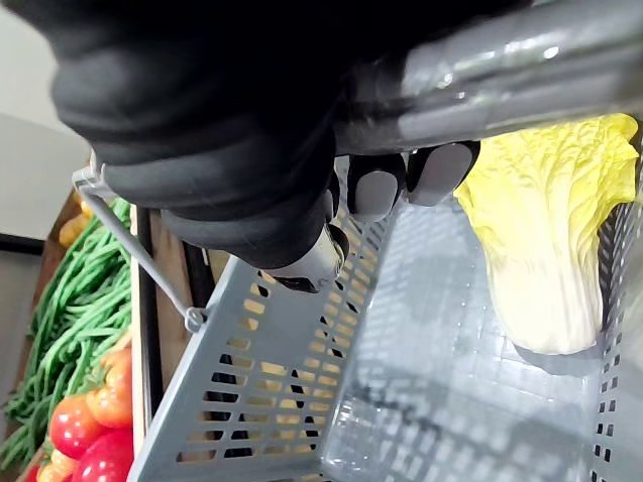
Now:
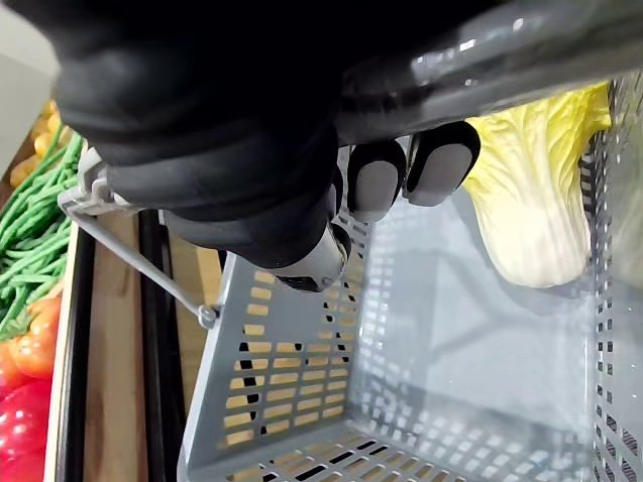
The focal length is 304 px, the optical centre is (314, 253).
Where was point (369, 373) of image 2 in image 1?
[434, 383]
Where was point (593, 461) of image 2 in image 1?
out of view
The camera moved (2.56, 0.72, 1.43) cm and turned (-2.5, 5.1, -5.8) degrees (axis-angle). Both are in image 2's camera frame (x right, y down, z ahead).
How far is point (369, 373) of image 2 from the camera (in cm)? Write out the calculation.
In image 1: (434, 383)
Lens distortion: small
With the camera's turn undone = (434, 383) rotated by (2.5, -5.1, 5.8) degrees = (390, 374)
Disparity in x = 390 - 369 = 21 px
Pixels from centre = 390 - 314 = 76 px
Depth = (focal length · move right - pixels from centre · move ahead) / disparity = (304 · 2.56 - 76 · 1.43) / 21 = (778.24 - 108.68) / 21 = 669.56 / 21 = 31.9 cm
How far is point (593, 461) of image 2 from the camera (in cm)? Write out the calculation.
In image 1: out of view, so can't triangulate
Depth by eye ≈ 20.4 cm
